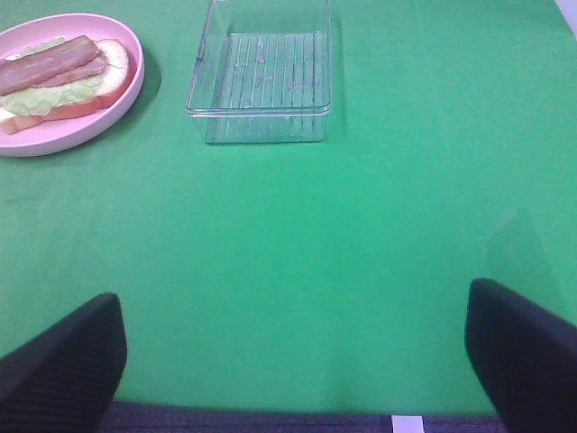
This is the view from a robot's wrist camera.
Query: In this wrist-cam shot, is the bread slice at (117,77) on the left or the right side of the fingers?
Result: left
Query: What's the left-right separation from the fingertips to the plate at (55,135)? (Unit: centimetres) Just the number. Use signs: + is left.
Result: +22.6
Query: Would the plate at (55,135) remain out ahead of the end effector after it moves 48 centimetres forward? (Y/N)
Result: N
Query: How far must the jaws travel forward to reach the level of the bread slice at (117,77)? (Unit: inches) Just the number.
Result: 15.3
